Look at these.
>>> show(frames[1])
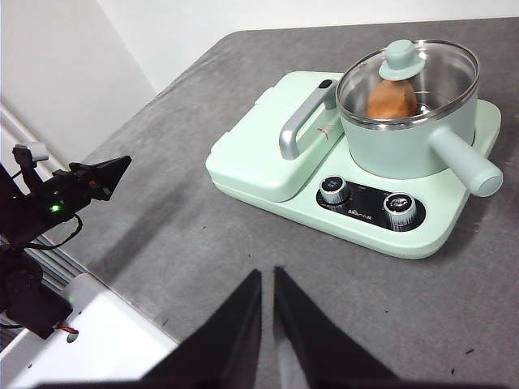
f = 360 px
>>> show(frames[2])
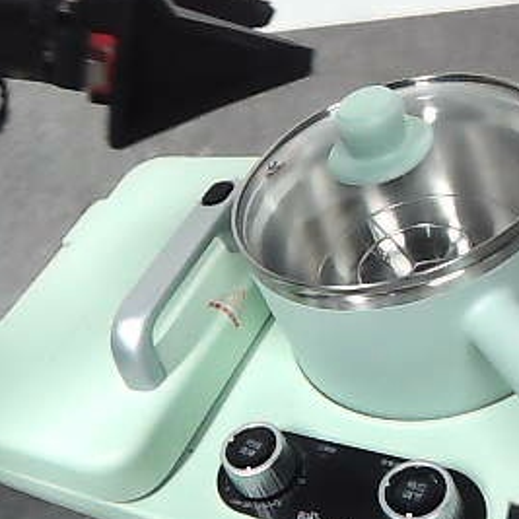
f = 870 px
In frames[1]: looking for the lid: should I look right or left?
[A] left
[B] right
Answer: B
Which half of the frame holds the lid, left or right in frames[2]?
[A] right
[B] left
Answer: A
